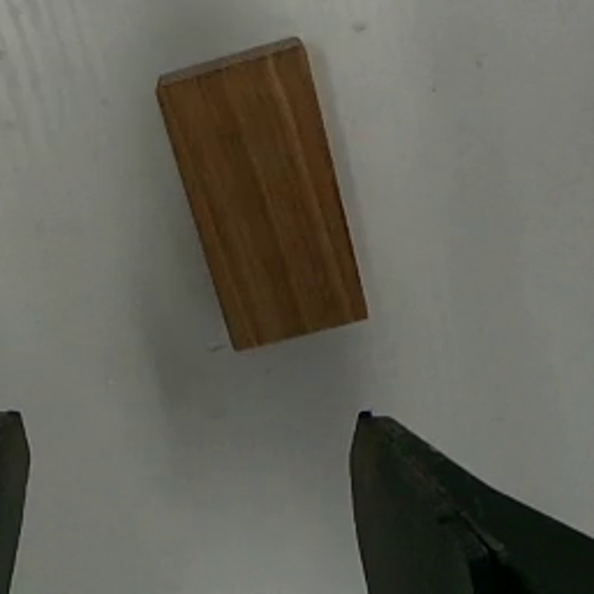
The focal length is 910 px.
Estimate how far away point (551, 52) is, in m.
0.183
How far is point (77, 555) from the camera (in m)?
0.238
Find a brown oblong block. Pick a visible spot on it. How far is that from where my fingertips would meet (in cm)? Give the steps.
Where the fingertips would meet: at (184, 433), depth ≈ 14.9 cm
Brown oblong block: at (262, 195), depth ≈ 18.2 cm
Ahead = object depth - fingertip depth = 18.2 - 14.9 = 3.3 cm
Right of the fingertips ≈ 1.6 cm
Down from the fingertips ≈ -4.3 cm
Total distance = √(ahead² + right² + down²) = √(3.3² + 1.6² + (-4.3)²) = 5.7 cm
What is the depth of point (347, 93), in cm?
18.7
